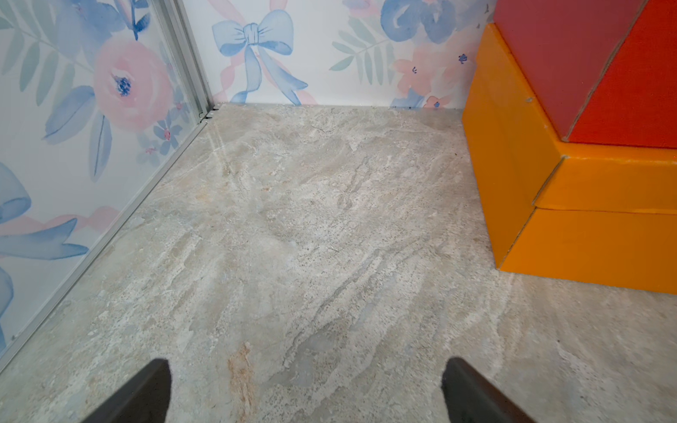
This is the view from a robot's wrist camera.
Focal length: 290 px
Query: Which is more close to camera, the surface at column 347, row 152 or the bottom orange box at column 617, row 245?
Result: The bottom orange box at column 617, row 245 is nearer the lens.
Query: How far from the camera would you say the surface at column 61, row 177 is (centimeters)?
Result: Roughly 30.1 centimeters from the viewpoint.
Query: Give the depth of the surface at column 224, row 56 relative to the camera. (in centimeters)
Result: Roughly 47.8 centimeters from the viewpoint.
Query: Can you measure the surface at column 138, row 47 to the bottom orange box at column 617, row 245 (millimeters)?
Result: It's about 557 millimeters.
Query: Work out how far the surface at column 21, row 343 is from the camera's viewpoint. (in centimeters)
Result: Roughly 23.9 centimeters.
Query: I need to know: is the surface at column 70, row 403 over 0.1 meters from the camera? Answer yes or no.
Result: Yes.
